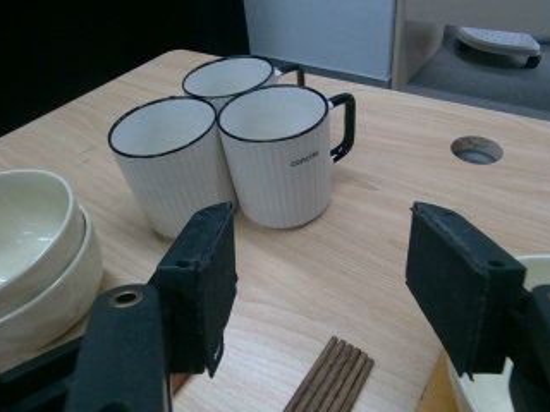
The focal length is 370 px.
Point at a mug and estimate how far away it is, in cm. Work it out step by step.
Position in the image: (272, 119)
Endpoints: (287, 86), (287, 227)
Apparent span = 227 - 86 = 141 px
Physical span ≈ 12.0 cm
Distance = focal length · physical span / apparent span = 370 · 12.0 / 141 = 31.5 cm
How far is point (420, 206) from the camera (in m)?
0.097
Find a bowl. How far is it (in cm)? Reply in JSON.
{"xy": [4, 244], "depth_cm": 28.1}
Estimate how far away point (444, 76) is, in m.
1.695
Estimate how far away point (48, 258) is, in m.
0.220
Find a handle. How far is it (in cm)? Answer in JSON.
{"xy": [344, 98], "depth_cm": 32.2}
